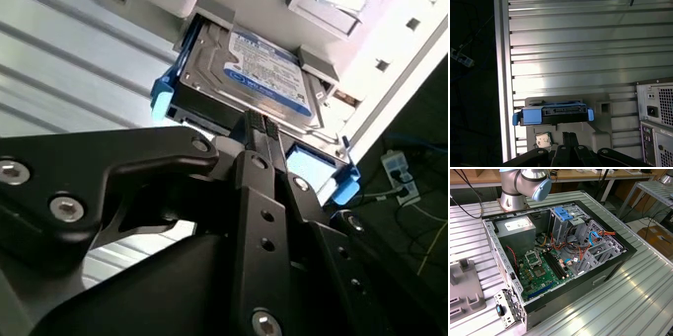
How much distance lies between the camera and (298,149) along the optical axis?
0.667 feet

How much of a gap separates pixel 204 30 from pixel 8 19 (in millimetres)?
189

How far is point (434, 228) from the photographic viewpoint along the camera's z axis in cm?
146.4

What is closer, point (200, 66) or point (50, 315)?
point (50, 315)

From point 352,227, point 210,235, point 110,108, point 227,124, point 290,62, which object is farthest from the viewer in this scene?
point 110,108

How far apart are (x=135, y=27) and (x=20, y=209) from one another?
295 mm

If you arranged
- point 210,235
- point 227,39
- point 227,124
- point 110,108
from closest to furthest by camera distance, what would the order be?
point 210,235 < point 227,124 < point 227,39 < point 110,108

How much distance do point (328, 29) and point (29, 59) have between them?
0.263 meters

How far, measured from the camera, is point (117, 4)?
0.278 m

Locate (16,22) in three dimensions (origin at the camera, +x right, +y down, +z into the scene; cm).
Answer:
(-17.9, -12.6, 33.4)

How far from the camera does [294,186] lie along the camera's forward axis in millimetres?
124

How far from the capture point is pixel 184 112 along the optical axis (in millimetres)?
200

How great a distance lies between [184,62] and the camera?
0.692ft

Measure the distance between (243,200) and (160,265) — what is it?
1.14 inches

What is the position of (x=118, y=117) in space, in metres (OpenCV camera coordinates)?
(-0.102, -0.049, 0.379)

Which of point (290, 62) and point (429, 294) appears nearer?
point (429, 294)

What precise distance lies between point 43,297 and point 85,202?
0.059ft

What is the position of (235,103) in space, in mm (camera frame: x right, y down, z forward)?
(6, -33, 200)

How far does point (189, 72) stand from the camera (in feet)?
0.656

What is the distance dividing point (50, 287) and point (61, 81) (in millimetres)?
332

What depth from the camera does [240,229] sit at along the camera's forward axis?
8.6 cm

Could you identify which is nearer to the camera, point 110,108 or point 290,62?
point 290,62

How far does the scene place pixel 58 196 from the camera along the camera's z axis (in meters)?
0.074
